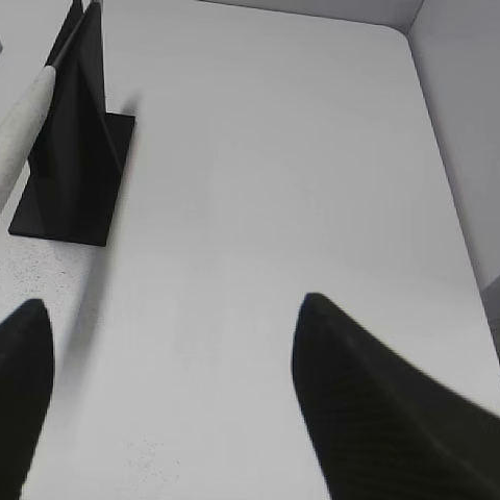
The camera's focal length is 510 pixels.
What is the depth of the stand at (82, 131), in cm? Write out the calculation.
Actual size ≈ 17.1 cm
Opposite edges: (57, 239), (102, 46)
Size in pixels = √((102 - 57)² + (239 - 46)²) = 198 px
Distance from the camera = focal length × actual size / size in pixels = 510 × 17.1 / 198 = 44.0 cm
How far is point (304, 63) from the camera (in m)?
0.59
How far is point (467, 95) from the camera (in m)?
0.50
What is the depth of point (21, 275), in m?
0.39
